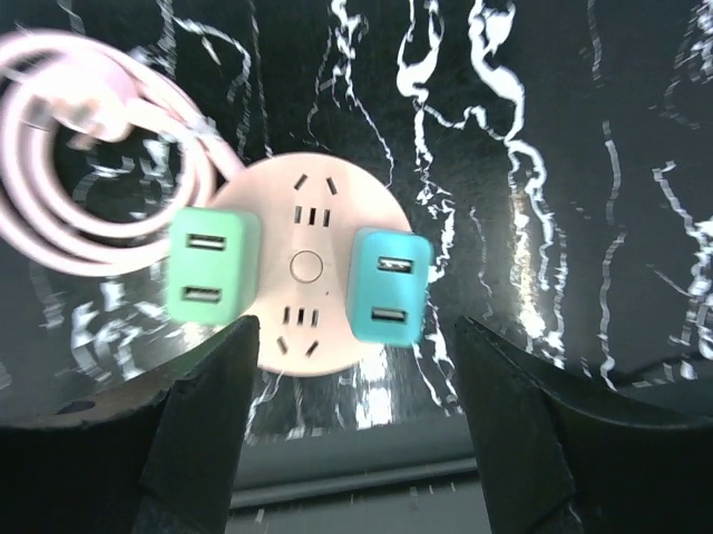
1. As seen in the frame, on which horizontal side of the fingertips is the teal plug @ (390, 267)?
Right.
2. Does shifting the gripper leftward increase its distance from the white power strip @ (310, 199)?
No.
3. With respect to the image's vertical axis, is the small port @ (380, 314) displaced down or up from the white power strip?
Down.
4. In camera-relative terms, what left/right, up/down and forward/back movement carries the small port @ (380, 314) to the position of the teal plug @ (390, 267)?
Right 0.4 cm, up 1.8 cm and back 0.1 cm.
